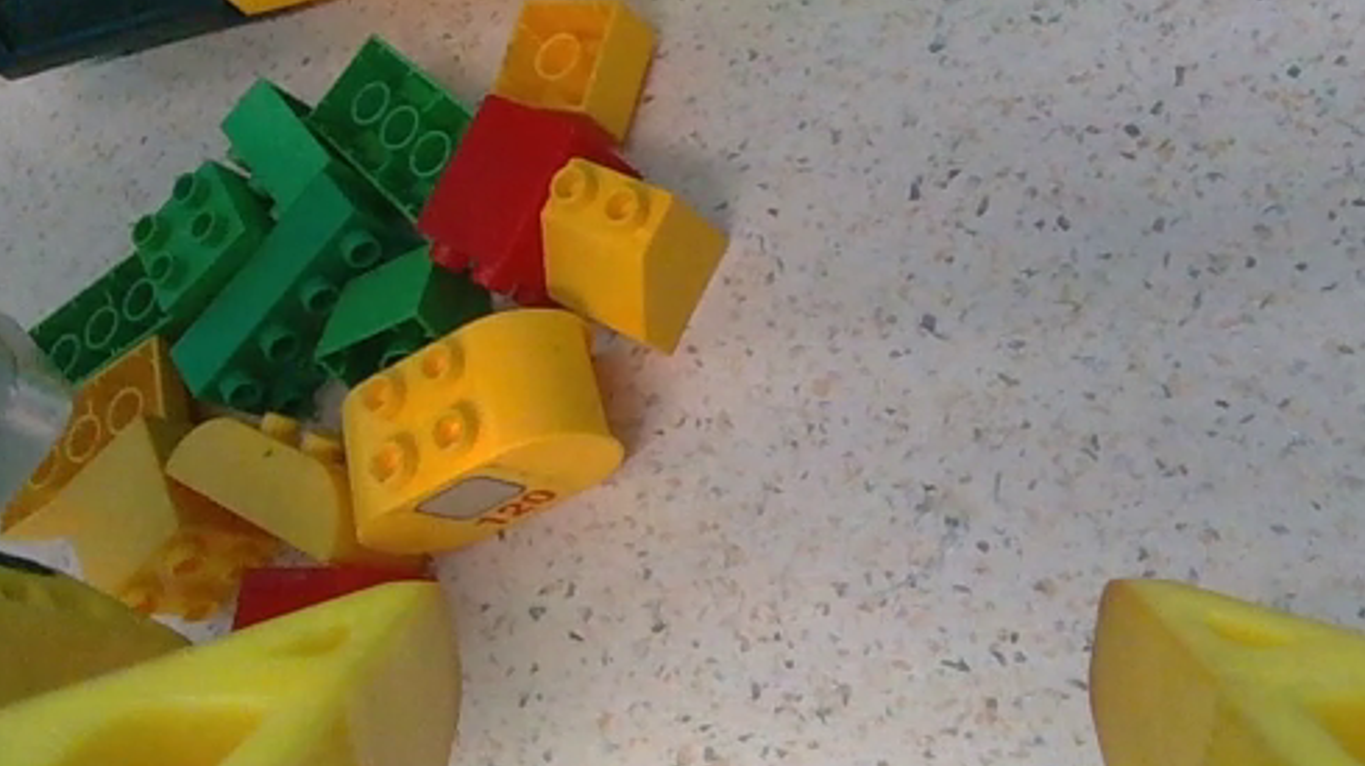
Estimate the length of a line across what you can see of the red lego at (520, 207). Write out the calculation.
Physical span ≈ 4.6 cm
Edge pixels: (480, 282), (573, 111)
Span in the image = sqrt((573 - 480)^2 + (282 - 111)^2) = 195 px
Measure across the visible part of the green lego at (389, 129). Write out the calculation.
Physical span ≈ 3.0 cm
Edge pixels: (360, 167), (430, 80)
Span in the image = sqrt((430 - 360)^2 + (167 - 80)^2) = 112 px
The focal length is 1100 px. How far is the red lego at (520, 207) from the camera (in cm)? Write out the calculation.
Depth = focal length * physical span / span in the image = 1100 * 4.6 / 195 = 25.9 cm
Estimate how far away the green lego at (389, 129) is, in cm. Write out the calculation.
Depth = focal length * physical span / span in the image = 1100 * 3.0 / 112 = 29.5 cm
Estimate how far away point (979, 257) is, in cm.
23.4
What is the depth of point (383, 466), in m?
0.23
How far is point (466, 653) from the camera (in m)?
0.25
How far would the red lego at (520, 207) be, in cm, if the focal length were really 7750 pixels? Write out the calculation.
Depth = focal length * physical span / span in the image = 7750 * 4.6 / 195 = 182.8 cm
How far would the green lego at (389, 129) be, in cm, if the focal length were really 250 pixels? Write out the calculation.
Depth = focal length * physical span / span in the image = 250 * 3.0 / 112 = 6.7 cm
